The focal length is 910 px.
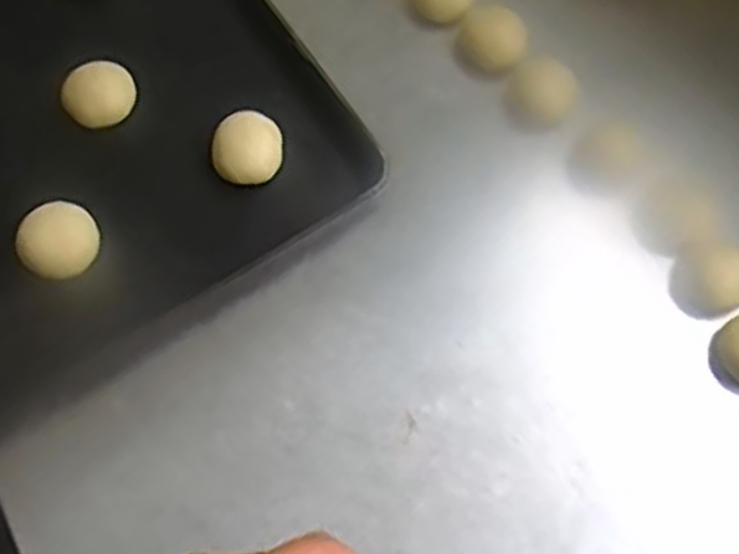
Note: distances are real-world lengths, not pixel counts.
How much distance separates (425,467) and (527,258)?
17.8cm

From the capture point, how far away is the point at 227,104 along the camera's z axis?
732mm

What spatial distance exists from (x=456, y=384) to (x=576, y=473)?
0.103 metres

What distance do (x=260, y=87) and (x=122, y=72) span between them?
0.114 m

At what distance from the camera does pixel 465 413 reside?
0.668 metres

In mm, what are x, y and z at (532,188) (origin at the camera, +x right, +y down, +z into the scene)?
(131, -72, 734)

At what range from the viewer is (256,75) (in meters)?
0.742

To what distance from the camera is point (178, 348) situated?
2.191ft

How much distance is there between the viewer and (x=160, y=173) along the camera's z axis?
0.722m

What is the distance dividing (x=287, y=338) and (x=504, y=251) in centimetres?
18.1

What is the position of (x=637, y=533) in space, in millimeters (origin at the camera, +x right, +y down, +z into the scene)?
(182, 174, 641)

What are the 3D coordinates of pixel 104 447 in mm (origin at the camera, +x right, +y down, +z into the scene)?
(-184, 118, 636)

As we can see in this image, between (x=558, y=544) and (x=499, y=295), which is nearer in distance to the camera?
(x=558, y=544)

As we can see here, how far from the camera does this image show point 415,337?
0.686m

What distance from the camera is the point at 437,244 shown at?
712mm

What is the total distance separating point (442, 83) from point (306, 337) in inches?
9.97

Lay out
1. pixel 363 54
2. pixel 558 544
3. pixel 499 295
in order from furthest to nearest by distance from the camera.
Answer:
pixel 363 54, pixel 499 295, pixel 558 544

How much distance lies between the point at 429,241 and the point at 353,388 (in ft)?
0.429

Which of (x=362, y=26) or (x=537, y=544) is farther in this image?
(x=362, y=26)

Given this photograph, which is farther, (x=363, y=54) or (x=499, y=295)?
(x=363, y=54)

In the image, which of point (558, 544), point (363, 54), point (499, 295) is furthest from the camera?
point (363, 54)

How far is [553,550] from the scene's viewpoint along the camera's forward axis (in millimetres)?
635

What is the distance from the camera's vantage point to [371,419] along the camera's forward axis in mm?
662
